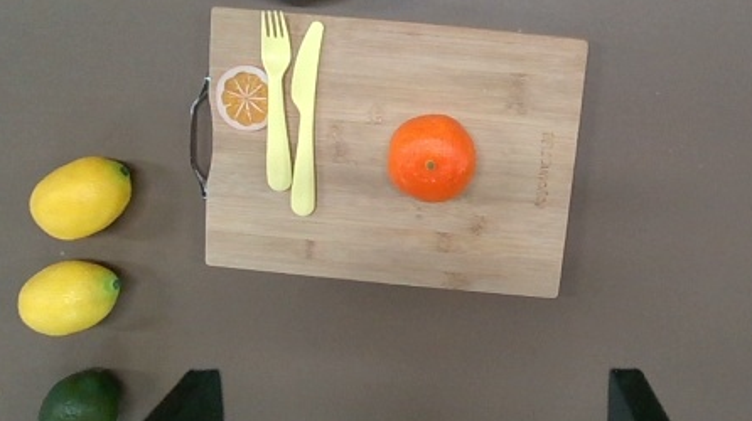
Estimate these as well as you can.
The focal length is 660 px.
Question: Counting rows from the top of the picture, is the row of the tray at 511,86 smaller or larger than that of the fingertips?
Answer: Smaller.

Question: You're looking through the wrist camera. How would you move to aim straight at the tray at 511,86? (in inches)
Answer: 2.2 right; 2.8 up

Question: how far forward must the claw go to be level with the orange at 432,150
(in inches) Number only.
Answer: 14.2

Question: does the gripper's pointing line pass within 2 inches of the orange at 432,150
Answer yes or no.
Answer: Yes.

